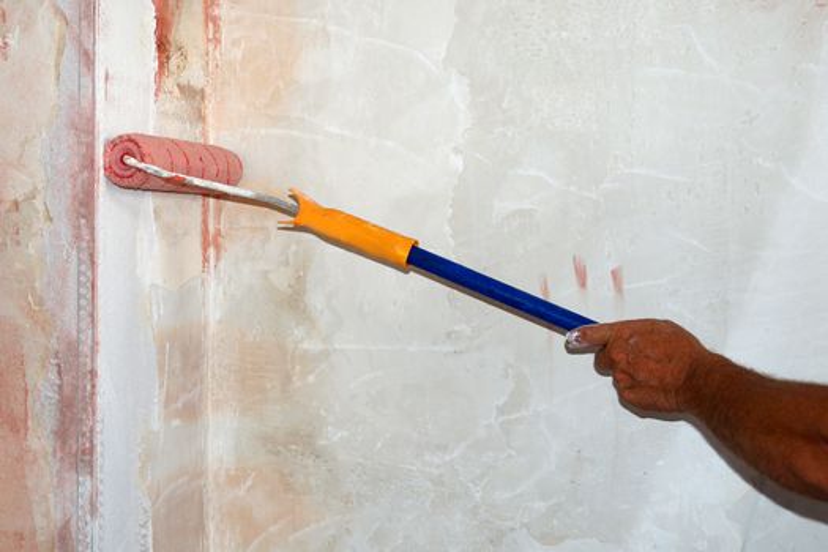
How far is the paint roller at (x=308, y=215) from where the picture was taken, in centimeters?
Depth: 111.7 cm.
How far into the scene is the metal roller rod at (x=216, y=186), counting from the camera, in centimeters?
109.3 cm or so.
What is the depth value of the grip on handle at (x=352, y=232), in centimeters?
110.7 cm.
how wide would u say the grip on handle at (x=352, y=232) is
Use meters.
Close to 0.028 m.
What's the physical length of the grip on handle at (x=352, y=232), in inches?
around 4.7 in
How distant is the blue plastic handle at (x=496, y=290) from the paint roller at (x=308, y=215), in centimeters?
I'd say 18.4 cm.
